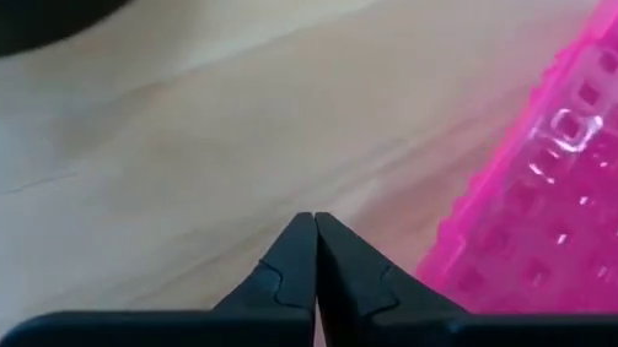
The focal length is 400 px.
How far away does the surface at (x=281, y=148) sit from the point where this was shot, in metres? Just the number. 0.128
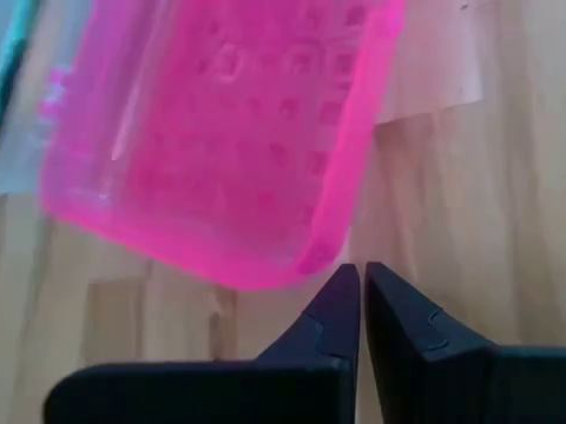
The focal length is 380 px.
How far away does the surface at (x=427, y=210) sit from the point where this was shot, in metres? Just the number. 0.109
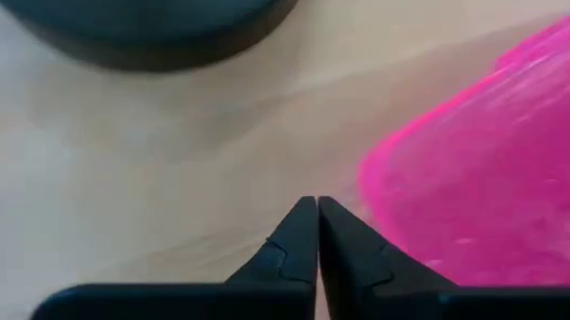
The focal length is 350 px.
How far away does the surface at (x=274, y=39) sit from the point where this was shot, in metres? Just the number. 0.172
